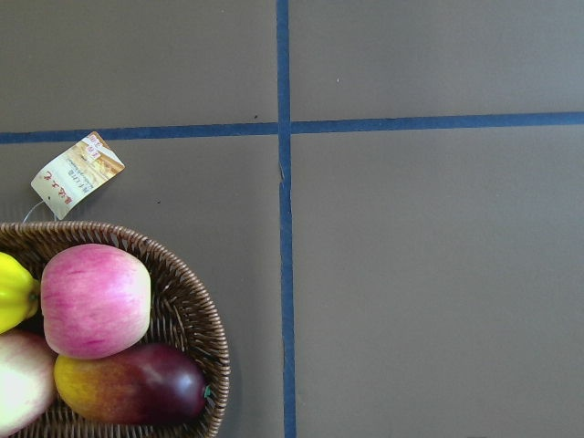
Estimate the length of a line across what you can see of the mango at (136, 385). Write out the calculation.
Actual size ≈ 10.8 cm
Edges: (57, 391), (204, 381)
Apparent size = √((204 − 57)² + (391 − 381)²) = 147 px
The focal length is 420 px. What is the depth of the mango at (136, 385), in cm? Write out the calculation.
Depth = focal length × actual size / apparent size = 420 × 10.8 / 147 = 30.9 cm
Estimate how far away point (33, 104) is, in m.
0.37
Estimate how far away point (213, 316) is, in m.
0.32
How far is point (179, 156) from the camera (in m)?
0.36
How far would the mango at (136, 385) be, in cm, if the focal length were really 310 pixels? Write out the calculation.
Depth = focal length × actual size / apparent size = 310 × 10.8 / 147 = 22.8 cm
